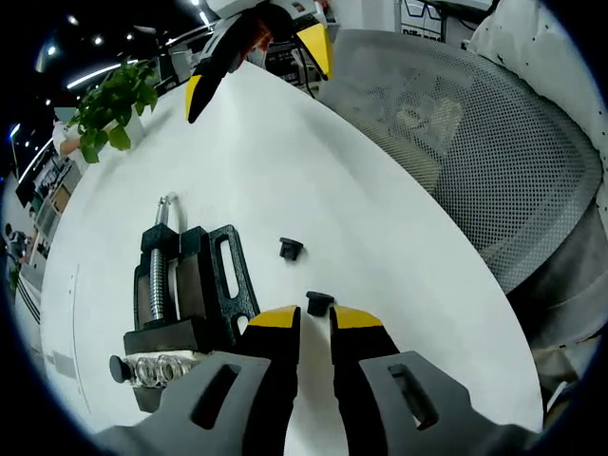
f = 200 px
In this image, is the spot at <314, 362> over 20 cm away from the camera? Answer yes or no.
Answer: No.
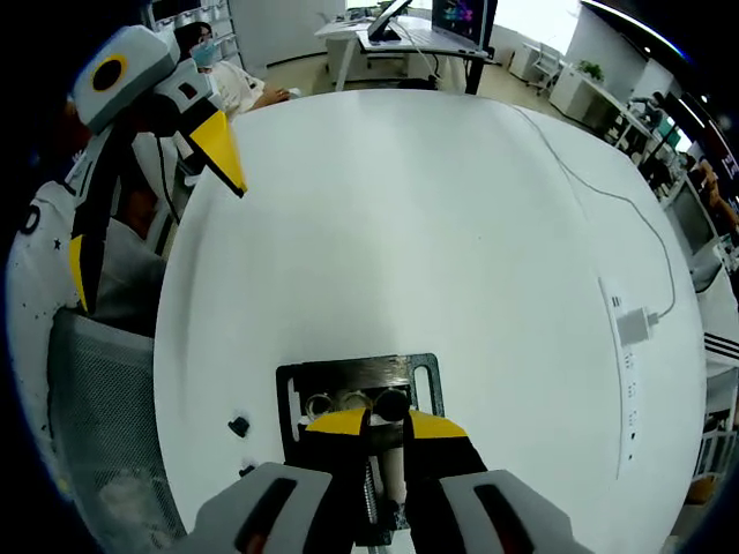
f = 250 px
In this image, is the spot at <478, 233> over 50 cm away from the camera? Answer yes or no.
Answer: No.
